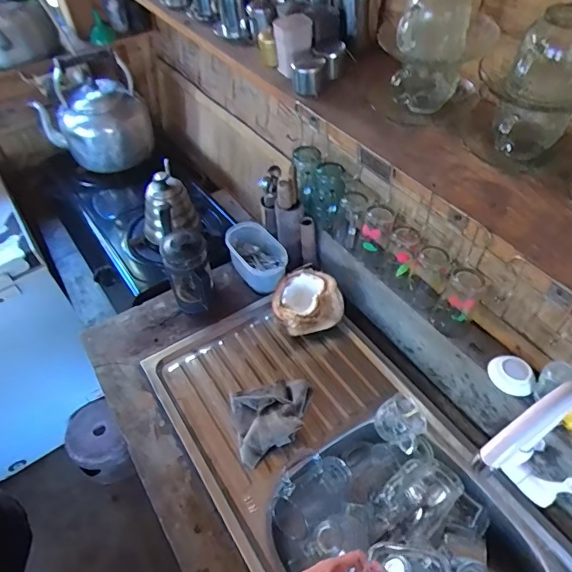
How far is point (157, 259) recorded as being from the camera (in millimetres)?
1123

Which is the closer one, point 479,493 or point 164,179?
point 479,493

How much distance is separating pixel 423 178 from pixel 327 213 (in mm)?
403

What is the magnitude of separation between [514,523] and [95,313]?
1007 millimetres

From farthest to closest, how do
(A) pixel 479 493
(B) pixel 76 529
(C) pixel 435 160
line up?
(B) pixel 76 529 → (A) pixel 479 493 → (C) pixel 435 160

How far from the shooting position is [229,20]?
826 millimetres

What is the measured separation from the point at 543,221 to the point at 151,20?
1.386m

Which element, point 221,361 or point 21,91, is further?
point 21,91

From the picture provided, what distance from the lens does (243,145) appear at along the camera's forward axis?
4.128ft

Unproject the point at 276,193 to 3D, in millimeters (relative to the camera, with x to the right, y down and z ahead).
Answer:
(-21, -199, 965)

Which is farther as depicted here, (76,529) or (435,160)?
(76,529)

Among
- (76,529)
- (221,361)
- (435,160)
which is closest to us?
(435,160)

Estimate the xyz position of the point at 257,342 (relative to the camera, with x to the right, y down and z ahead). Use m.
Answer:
(-0.061, 0.120, 0.953)

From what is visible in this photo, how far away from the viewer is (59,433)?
160.9 centimetres

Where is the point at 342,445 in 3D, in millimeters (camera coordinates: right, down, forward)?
(101, 283, 794)

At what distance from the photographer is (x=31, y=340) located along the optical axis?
4.365ft

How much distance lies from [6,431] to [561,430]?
1.597 meters

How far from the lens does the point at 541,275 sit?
1.453 feet

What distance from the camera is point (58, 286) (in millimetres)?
1236

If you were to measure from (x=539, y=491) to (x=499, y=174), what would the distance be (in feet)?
1.426

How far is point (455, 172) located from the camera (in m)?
0.533

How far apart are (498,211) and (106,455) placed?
1.463 meters

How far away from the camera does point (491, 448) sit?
1.408ft
